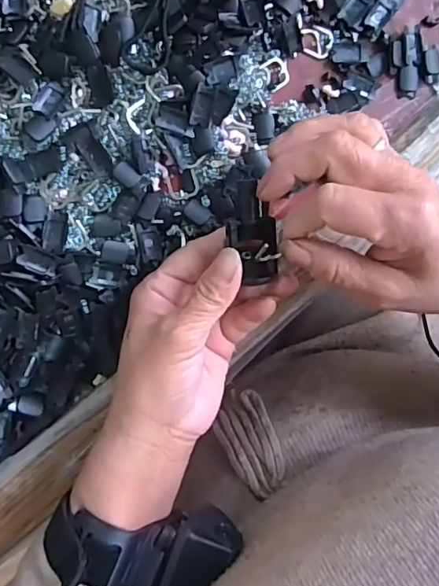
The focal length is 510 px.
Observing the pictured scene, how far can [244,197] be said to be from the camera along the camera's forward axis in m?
0.252

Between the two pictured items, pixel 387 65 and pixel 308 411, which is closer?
pixel 387 65

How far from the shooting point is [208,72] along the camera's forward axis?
28.1 cm

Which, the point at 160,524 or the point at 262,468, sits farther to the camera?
the point at 262,468

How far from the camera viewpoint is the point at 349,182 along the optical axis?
0.224m

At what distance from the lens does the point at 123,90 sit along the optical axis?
28.6 centimetres

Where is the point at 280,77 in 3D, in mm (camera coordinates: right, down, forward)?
(38, -138, 304)

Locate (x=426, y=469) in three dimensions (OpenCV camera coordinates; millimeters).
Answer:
(91, 75, 237)

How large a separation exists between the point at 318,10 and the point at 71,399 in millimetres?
287

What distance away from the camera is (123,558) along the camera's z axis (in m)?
0.272

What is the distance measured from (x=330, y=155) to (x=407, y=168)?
36 mm

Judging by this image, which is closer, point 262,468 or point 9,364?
point 9,364

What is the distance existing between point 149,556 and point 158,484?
37mm

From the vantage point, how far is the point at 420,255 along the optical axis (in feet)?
0.728

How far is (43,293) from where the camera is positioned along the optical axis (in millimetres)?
292

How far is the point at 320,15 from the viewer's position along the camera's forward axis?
0.295 meters

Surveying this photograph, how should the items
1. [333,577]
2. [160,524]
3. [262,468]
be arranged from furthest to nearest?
[262,468]
[160,524]
[333,577]

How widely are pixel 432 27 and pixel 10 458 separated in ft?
1.247

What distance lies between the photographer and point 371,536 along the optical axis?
22.5cm

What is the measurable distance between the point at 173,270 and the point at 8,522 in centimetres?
18.8

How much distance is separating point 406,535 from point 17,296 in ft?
0.735

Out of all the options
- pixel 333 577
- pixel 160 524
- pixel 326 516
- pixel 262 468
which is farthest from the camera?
pixel 262 468

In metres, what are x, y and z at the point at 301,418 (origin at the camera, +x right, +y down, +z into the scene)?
(0.056, 0.082, 0.362)
